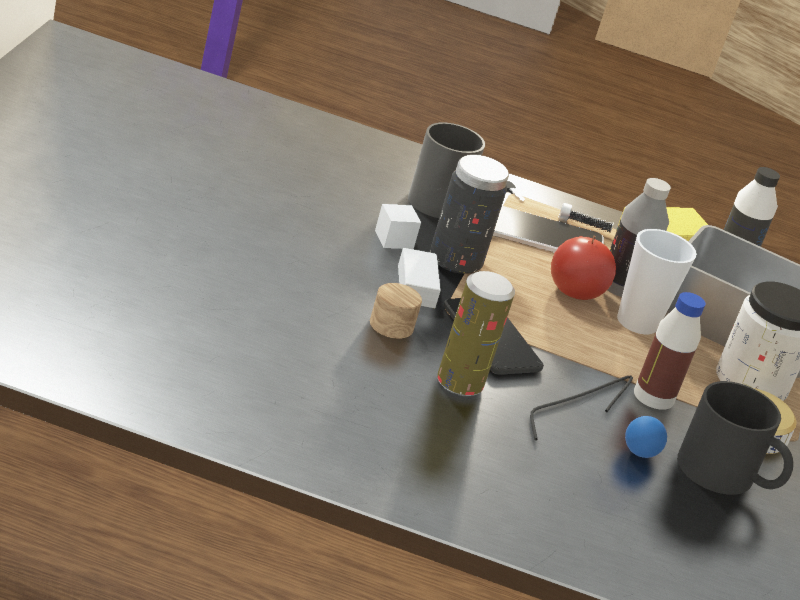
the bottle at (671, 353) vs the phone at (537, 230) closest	bottle
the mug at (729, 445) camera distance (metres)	1.78
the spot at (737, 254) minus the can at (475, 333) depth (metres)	0.35
